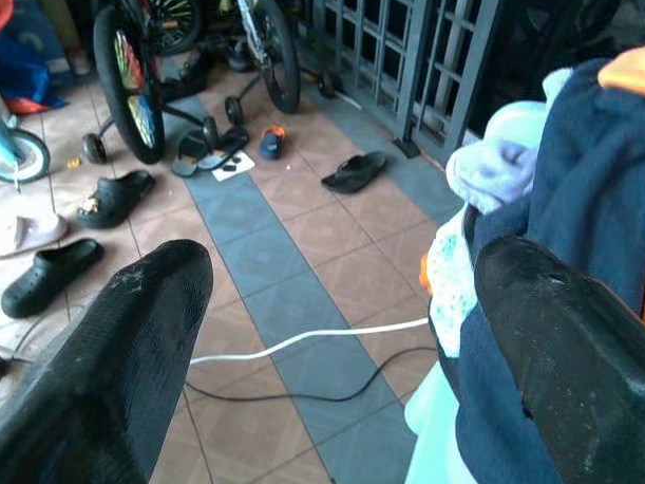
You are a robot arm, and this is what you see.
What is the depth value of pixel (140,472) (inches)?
2.6 inches

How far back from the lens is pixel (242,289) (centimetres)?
100.9 centimetres

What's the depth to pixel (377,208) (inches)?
45.8 inches

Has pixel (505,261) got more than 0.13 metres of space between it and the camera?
no

